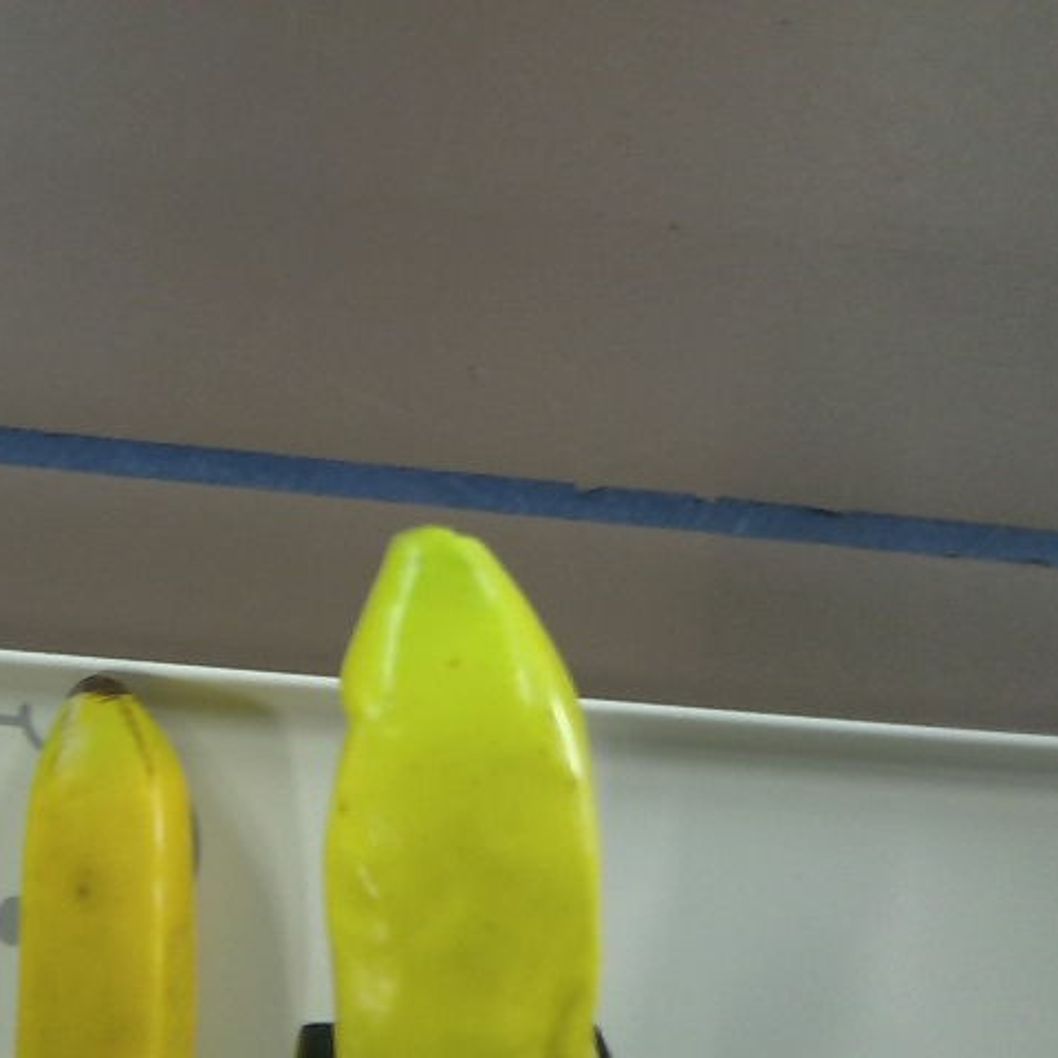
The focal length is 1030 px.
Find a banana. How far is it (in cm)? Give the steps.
Pixel: (106, 981)
Opposite edges: (25, 867), (192, 867)
Apparent size = 192 - 25 = 167 px
Real size: about 3.4 cm
Distance from the camera = focal length * real size / apparent size = 1030 * 3.4 / 167 = 21.0 cm
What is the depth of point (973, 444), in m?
0.271
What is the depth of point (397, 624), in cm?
16.9
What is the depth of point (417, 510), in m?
0.261
